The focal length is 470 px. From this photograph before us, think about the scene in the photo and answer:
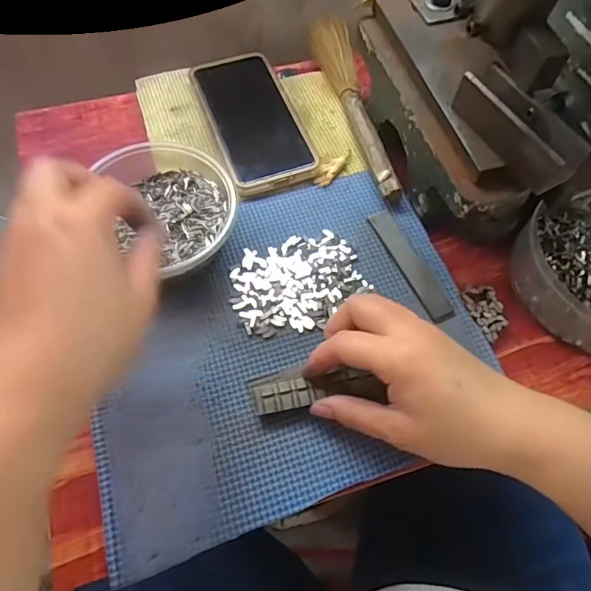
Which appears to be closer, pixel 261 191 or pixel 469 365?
pixel 469 365

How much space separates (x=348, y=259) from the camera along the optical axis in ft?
1.174

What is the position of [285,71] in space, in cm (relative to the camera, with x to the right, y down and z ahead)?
(-1.0, -23.0, 47.9)

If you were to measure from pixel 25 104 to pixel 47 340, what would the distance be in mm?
608

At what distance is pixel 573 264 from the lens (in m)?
0.370

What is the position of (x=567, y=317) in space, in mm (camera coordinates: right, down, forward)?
(197, 16, 338)

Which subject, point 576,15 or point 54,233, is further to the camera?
point 576,15

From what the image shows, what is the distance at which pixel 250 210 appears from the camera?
1.259ft

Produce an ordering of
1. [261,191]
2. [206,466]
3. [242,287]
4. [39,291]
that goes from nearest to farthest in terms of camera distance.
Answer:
[39,291] < [206,466] < [242,287] < [261,191]

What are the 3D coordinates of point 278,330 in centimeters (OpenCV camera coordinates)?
(-1.2, 2.5, 33.4)

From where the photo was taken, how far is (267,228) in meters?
0.375

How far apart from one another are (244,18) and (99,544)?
59.5 cm

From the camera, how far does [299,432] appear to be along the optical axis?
300 mm

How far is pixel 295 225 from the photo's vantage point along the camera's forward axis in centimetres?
37.8

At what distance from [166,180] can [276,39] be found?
357 millimetres

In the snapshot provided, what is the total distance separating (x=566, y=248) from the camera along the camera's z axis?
0.378 metres

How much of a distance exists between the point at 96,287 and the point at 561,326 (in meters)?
0.316

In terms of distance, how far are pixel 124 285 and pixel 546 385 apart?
11.39 inches

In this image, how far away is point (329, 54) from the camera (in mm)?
455

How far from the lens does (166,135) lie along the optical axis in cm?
41.9

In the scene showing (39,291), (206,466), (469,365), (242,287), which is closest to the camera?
(39,291)

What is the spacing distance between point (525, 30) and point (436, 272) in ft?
0.550

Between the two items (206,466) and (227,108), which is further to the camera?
(227,108)
